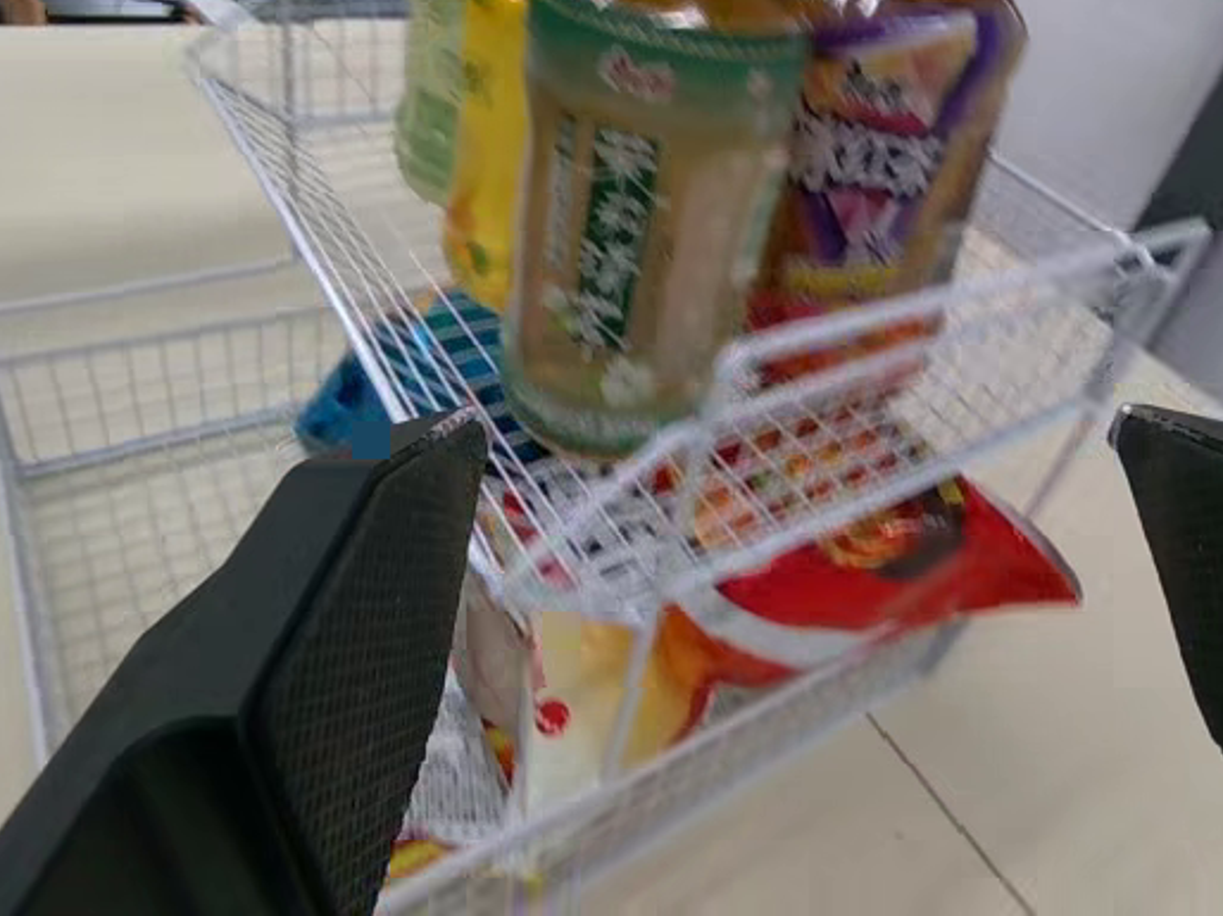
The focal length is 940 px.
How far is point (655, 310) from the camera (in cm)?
20.5
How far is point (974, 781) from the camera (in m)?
0.355
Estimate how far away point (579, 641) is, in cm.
28.4
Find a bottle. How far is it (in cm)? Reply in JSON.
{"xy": [667, 41], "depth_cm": 17.3}
